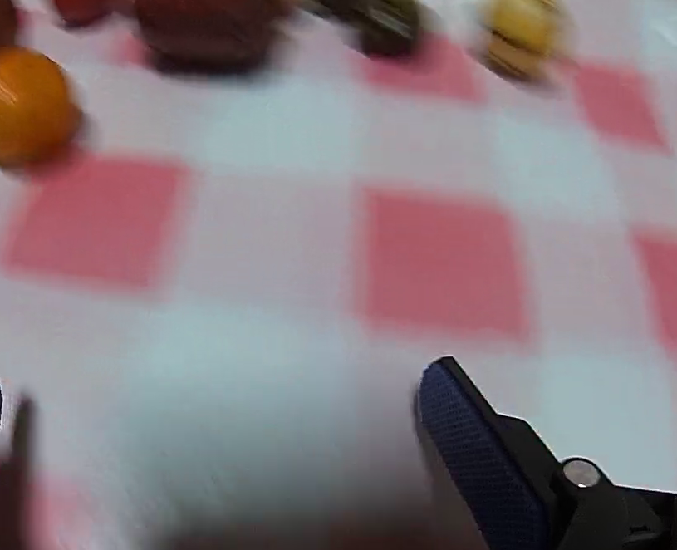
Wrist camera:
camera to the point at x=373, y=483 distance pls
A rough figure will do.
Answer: 121 mm.
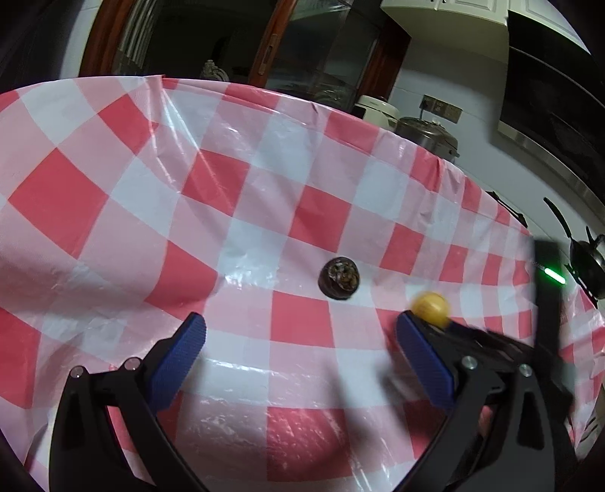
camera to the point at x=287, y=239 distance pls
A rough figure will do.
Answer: 227 mm.
